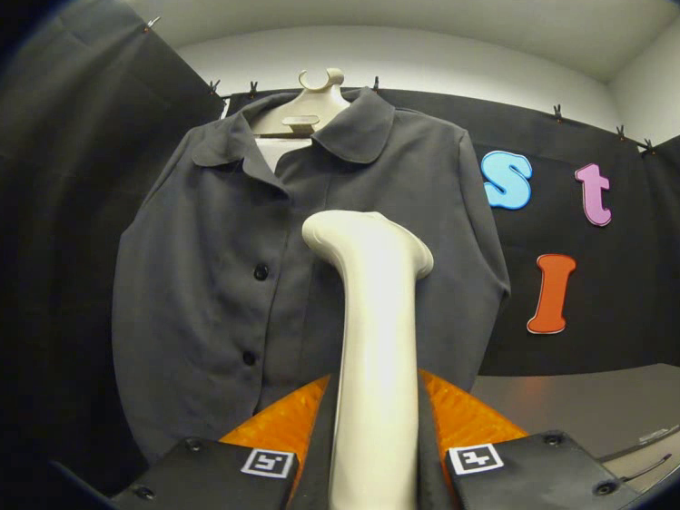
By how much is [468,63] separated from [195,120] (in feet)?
5.645

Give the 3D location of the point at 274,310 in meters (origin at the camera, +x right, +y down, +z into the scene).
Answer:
(-0.069, 0.066, 0.300)

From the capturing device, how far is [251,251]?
0.314 m

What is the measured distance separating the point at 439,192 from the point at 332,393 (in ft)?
0.879

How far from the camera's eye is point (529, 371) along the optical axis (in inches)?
32.29

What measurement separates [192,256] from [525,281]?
97.4 cm

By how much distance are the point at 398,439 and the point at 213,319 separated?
0.894ft

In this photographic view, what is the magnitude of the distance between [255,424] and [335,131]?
31.5 cm

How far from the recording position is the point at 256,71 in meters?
1.628

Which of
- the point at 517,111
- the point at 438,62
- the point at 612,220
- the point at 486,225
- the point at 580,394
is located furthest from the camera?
the point at 438,62

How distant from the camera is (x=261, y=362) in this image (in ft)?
0.935

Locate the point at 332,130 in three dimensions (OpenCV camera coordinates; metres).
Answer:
(-0.011, -0.158, 0.304)

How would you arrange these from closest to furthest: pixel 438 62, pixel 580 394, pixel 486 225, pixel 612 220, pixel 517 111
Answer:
pixel 486 225 < pixel 580 394 < pixel 612 220 < pixel 517 111 < pixel 438 62

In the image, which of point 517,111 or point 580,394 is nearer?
point 580,394

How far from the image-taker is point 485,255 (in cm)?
28.0

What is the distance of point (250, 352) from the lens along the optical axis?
29.0 centimetres

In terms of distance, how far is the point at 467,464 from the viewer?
54 mm

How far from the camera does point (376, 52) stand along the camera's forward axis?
154.9cm

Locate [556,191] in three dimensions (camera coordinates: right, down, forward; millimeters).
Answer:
(802, -280, 875)

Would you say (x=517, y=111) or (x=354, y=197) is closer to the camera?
(x=354, y=197)

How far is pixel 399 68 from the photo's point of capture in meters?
1.503

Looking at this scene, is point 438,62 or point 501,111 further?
point 438,62

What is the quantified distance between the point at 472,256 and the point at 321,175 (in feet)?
0.629
